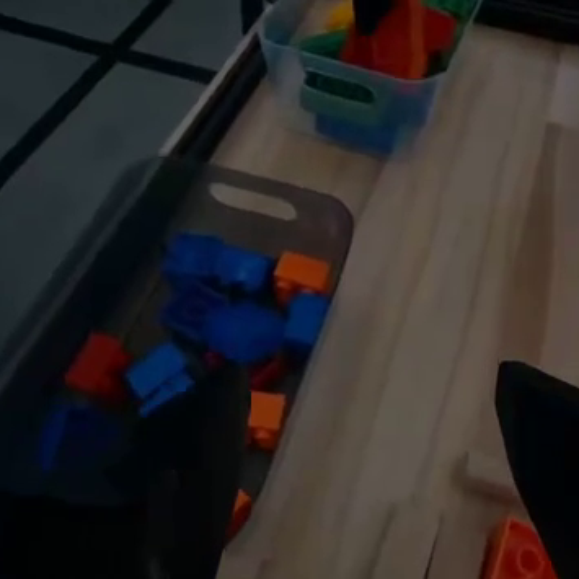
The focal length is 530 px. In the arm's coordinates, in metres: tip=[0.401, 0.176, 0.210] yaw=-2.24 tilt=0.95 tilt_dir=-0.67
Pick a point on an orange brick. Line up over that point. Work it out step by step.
Orange brick: at (266, 402)
Going straight down, the gripper lands at: (355, 555)
Error right in the image: about -0.047 m
Error up in the image: about 0.067 m
Image right, in the arm's axes = (cos(yaw), sin(yaw)) = (cos(-2.24), sin(-2.24)) = (-0.620, -0.784)
Image up, in the arm's axes = (-sin(yaw), cos(yaw)) = (0.784, -0.620)
Move = error right * image right + error up * image up = -0.047 * (-0.620, -0.784) + 0.067 * (0.784, -0.620) = (0.082, -0.005) m
New position = tip + move = (0.401, 0.176) + (0.082, -0.005) = (0.483, 0.171) m
Length of the move = sqrt(0.082^2 + (-0.005)^2) = 0.082 m
Lined up already (within 0.02 m)? 0.082 >= 0.02, so no
